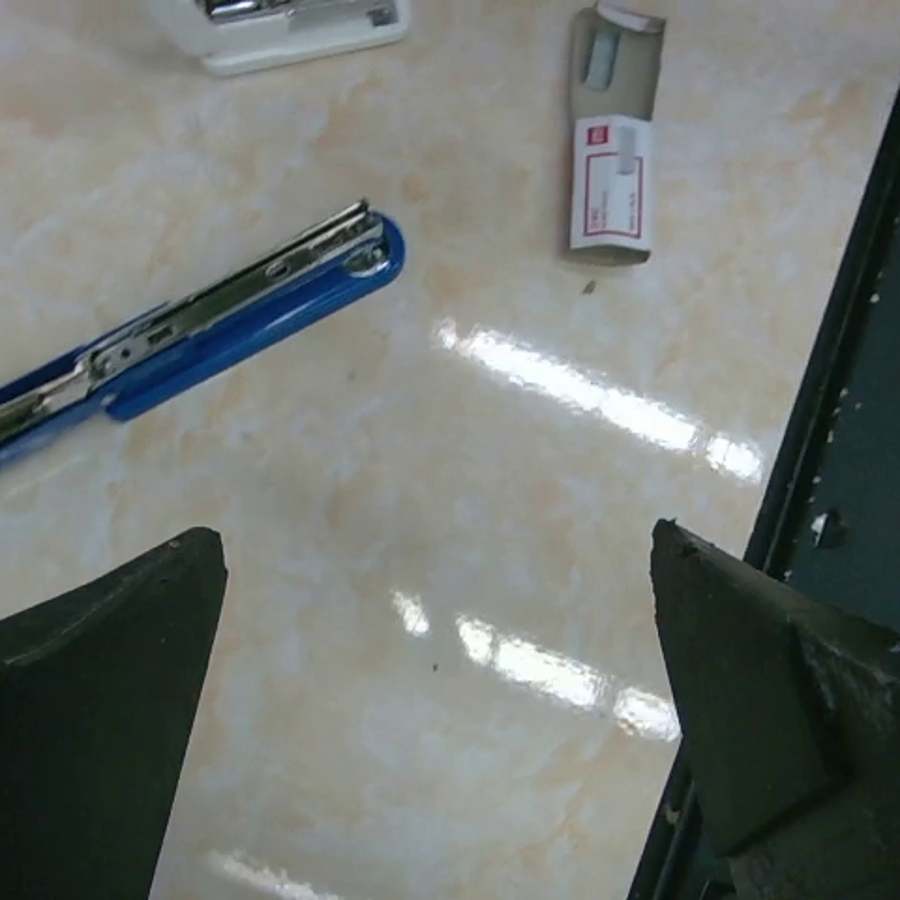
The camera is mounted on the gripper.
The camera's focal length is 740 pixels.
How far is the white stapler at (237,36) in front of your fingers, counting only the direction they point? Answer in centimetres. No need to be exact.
About 27 cm along the axis.
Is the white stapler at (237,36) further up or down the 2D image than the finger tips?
In the 2D image, the white stapler at (237,36) appears further up.
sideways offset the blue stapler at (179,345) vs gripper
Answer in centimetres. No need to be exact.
Approximately 10 cm to the left.
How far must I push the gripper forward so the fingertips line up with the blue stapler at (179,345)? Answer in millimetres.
Still 143 mm.
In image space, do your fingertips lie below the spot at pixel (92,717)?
No.
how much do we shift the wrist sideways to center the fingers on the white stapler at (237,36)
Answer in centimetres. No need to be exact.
It comes to 9 cm to the left.
